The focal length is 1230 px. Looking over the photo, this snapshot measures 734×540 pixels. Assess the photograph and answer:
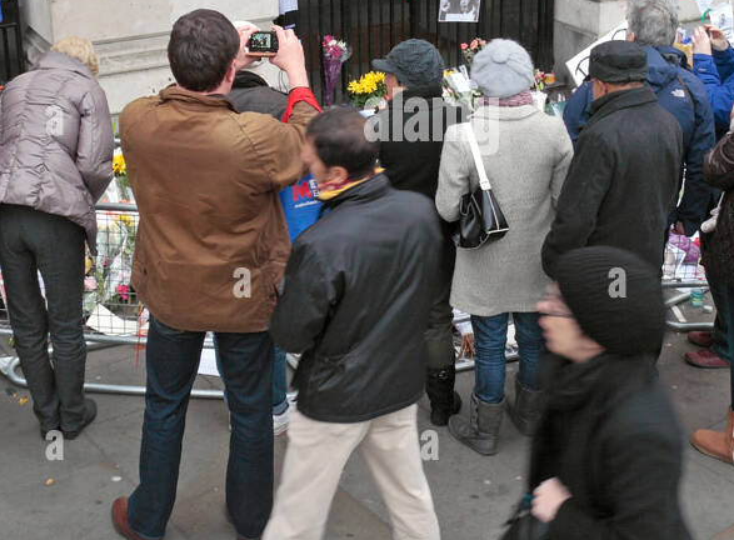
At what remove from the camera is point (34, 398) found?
6012 mm

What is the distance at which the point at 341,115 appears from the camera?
417cm

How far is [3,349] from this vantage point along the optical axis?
277 inches

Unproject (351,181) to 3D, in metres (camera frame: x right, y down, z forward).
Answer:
(-0.05, -0.30, 4.17)

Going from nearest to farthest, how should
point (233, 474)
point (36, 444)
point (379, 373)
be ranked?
point (379, 373)
point (233, 474)
point (36, 444)

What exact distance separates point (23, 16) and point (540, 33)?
15.7 ft

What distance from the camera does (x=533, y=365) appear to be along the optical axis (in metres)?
5.96

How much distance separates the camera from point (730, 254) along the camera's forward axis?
547 centimetres

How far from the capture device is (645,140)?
5.22m

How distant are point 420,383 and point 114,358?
3096 mm

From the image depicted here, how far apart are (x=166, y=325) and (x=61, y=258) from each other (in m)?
1.10

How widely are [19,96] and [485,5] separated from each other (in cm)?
625

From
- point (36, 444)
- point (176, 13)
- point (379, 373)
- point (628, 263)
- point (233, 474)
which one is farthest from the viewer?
point (176, 13)

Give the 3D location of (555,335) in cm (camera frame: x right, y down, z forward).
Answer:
(50, 17, 322)

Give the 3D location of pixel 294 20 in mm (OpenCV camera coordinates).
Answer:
(-599, -2061, 10054)

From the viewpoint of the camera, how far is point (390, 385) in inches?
167

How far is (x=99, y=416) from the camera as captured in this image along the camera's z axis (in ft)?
20.8

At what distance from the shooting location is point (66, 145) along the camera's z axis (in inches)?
218

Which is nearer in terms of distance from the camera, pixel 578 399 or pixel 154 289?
pixel 578 399

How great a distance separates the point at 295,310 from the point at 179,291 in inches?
29.3

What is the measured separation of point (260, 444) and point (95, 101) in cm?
178

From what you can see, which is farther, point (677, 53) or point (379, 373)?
point (677, 53)
